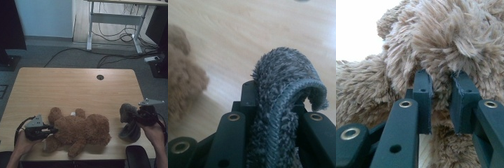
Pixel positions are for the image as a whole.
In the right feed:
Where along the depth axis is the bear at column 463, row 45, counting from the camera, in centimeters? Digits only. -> 9.7
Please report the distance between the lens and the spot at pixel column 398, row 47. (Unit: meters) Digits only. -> 0.117
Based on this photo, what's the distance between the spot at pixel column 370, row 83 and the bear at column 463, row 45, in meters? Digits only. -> 0.078
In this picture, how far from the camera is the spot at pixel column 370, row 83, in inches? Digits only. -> 5.0
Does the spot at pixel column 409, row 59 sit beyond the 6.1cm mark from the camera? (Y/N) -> Y
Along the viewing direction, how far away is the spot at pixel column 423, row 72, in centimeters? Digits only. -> 10.3
